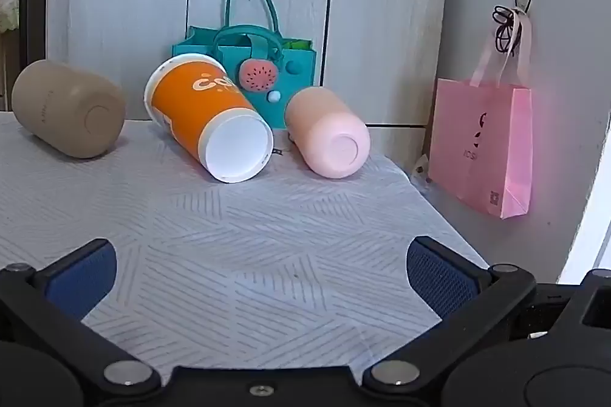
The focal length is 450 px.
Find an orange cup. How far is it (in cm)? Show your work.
Position in the image: (192, 96)
Edges: (183, 146), (238, 88)
Size in the image = sqrt((238 - 183)^2 + (146 - 88)^2) = 80 px
Actual size ≈ 6.6 cm
Depth = focal length * actual size / size in the image = 450 * 6.6 / 80 = 37.1 cm
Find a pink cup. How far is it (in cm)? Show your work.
Position in the image: (330, 136)
Edges: (302, 156), (349, 110)
Size in the image = sqrt((349 - 302)^2 + (156 - 110)^2) = 66 px
Actual size ≈ 5.5 cm
Depth = focal length * actual size / size in the image = 450 * 5.5 / 66 = 37.5 cm
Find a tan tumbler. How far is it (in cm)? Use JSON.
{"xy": [73, 109], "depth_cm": 34.3}
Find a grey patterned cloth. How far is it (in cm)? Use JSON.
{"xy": [286, 266], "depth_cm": 25.1}
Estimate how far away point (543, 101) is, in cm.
78.1
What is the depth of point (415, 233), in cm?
29.9
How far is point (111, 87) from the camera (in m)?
0.366
